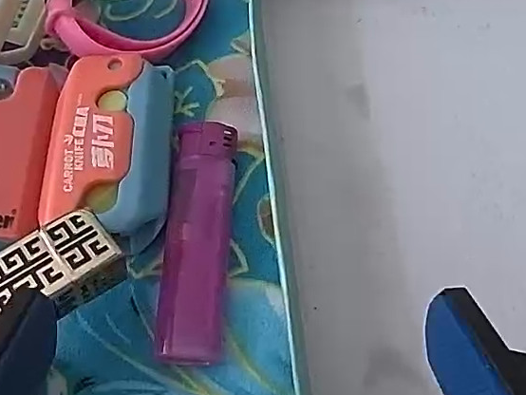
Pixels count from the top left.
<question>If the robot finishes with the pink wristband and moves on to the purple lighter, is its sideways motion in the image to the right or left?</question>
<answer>right</answer>
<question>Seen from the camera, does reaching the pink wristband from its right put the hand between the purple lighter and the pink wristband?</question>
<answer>yes</answer>
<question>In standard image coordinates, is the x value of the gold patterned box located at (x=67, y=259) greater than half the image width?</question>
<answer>no</answer>
